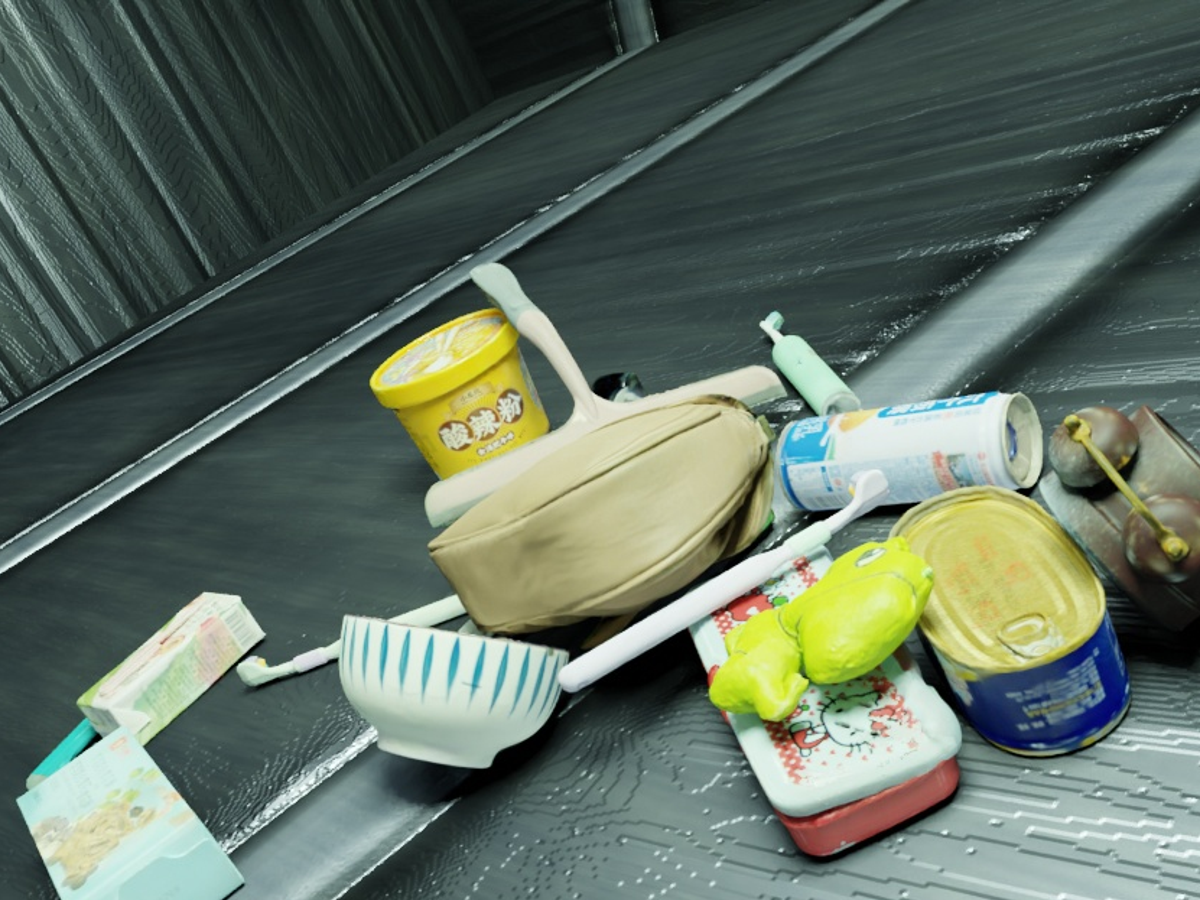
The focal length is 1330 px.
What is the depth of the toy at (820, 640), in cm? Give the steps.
Edges: (714, 705), (926, 562)
True span ≈ 10.6 cm
Span in the image = √((926 − 714)² + (705 − 562)²) = 256 px
Distance from the camera = focal length × true span / span in the image = 1330 × 10.6 / 256 = 55.1 cm
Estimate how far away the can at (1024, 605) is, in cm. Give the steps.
Edges: (973, 486), (1051, 756)
True span ≈ 12.0 cm
Span in the image = √((1051 − 973)² + (756 − 486)²) = 281 px
Distance from the camera = focal length × true span / span in the image = 1330 × 12.0 / 281 = 56.8 cm
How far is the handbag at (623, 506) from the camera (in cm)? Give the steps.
Edges: (468, 616), (766, 423)
True span ≈ 19.3 cm
Span in the image = √((766 − 468)² + (616 − 423)²) = 355 px
Distance from the camera = focal length × true span / span in the image = 1330 × 19.3 / 355 = 72.3 cm
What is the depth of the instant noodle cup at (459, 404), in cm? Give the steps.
Edges: (375, 396), (517, 330)
True span ≈ 12.0 cm
Span in the image = √((517 − 375)² + (396 − 330)²) = 157 px
Distance from the camera = focal length × true span / span in the image = 1330 × 12.0 / 157 = 101.7 cm
